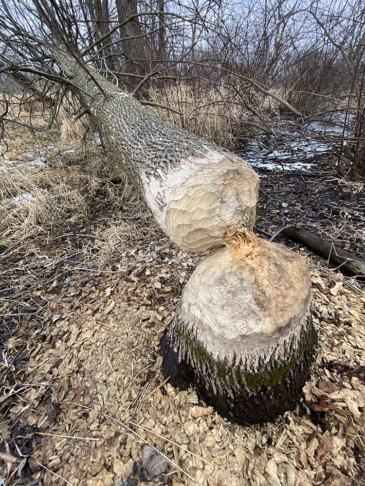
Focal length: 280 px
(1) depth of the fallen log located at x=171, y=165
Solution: about 119.4 centimetres
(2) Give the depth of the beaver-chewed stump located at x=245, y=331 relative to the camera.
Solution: about 100.1 centimetres
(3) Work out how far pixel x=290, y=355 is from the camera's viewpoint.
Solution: about 107.0 centimetres
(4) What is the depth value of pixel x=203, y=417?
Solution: about 116.9 centimetres
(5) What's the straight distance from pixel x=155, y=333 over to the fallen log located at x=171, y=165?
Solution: about 86.5 centimetres
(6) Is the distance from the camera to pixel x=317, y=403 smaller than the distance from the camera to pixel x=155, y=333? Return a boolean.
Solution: true
